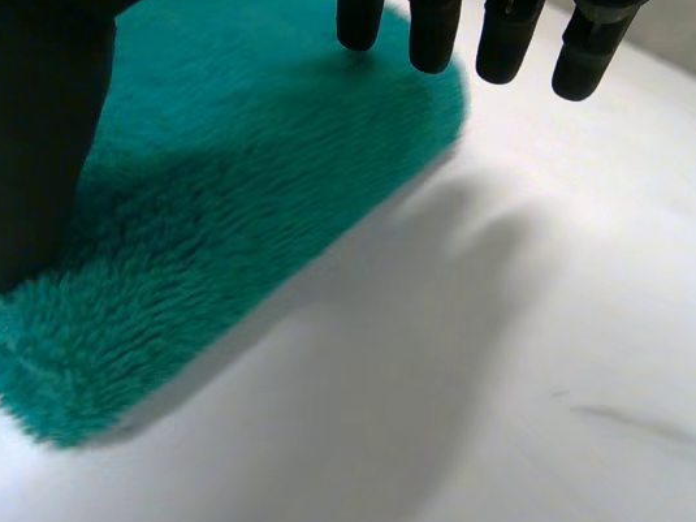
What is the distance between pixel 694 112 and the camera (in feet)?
1.363

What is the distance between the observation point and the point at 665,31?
1.748 feet

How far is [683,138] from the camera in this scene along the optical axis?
351 mm

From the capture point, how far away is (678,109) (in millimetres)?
405

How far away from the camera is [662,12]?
1.736 ft

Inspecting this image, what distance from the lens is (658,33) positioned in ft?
1.764

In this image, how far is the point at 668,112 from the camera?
0.387 metres
